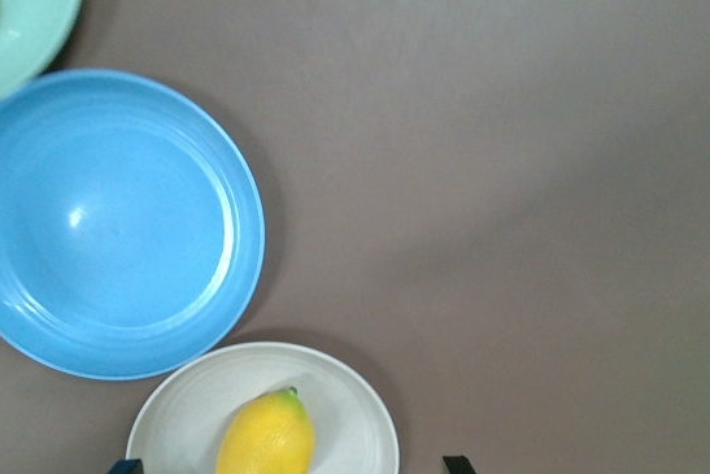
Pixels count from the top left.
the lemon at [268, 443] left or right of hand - Left.
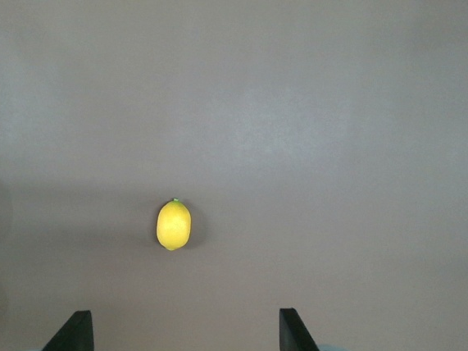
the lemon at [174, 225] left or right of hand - Left.
